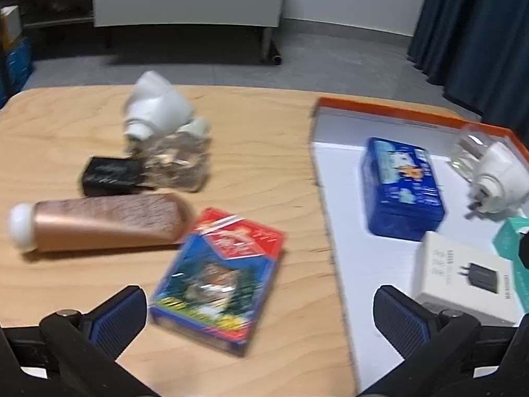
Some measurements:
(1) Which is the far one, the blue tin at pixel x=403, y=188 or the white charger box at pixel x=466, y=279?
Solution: blue tin
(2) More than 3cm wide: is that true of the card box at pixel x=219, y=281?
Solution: Yes
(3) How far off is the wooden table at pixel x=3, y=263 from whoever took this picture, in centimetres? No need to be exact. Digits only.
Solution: 23
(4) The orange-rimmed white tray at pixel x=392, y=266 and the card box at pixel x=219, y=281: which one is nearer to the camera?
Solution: card box
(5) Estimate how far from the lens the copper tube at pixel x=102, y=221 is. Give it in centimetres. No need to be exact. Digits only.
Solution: 24
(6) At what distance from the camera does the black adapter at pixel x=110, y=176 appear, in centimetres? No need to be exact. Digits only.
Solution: 27
